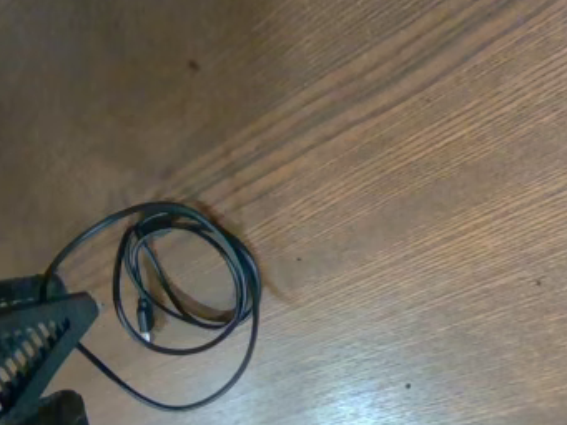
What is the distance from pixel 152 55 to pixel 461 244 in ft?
0.640

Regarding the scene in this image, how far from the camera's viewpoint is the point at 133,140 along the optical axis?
0.335m

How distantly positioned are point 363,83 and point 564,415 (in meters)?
0.207

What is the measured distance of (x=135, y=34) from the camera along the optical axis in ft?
1.009

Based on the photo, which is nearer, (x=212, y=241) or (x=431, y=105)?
(x=431, y=105)

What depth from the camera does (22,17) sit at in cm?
33.9

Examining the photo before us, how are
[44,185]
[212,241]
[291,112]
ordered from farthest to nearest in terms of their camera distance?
[44,185]
[212,241]
[291,112]

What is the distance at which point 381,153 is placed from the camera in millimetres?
267

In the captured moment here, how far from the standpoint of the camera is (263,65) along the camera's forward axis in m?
0.279

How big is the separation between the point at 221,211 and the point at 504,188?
0.161m

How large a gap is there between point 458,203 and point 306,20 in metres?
0.114

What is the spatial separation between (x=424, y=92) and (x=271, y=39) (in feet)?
0.266

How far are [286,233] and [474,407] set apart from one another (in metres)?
0.147

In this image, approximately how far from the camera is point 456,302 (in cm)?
27.7

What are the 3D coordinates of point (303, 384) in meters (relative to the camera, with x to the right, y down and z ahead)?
(0.014, 0.111, 0.347)

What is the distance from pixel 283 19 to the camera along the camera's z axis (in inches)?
10.46

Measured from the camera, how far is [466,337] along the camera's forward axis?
0.925 feet

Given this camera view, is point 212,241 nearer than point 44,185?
Yes

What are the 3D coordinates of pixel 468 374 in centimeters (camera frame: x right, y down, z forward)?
(10.3, 9.1, 28.9)

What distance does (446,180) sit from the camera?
25.6 cm

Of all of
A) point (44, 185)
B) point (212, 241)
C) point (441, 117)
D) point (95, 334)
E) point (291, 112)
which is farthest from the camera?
point (95, 334)

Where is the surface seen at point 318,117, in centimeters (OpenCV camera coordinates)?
(1.8, -4.8, 27.5)

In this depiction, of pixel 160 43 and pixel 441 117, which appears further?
pixel 160 43
